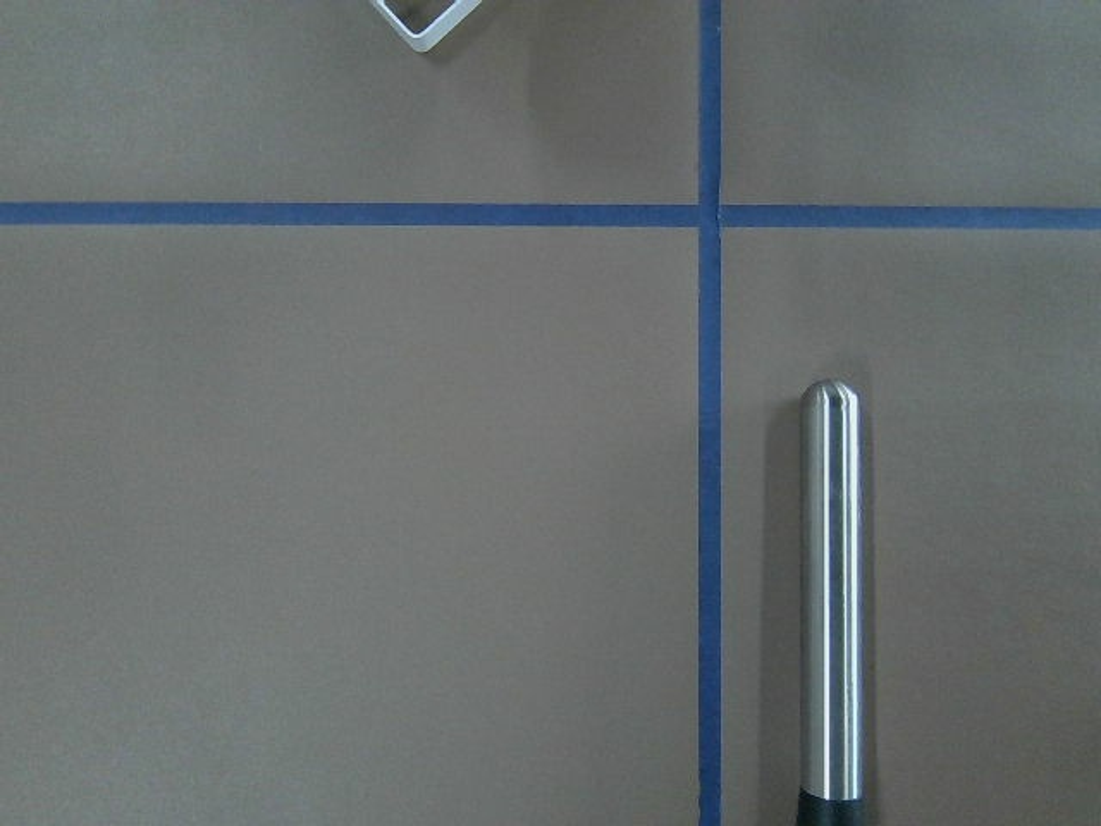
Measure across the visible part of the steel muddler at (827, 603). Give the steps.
Actual size ≈ 2.6 cm
Edges: (802, 603), (864, 603)
Apparent size = 864 − 802 = 62 px
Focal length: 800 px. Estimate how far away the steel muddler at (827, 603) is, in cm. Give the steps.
Depth = focal length × actual size / apparent size = 800 × 2.6 / 62 = 33.5 cm
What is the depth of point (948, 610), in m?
0.35
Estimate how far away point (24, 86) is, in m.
0.36
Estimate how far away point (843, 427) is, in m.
0.34
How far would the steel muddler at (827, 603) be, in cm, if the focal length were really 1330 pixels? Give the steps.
Depth = focal length × actual size / apparent size = 1330 × 2.6 / 62 = 55.8 cm
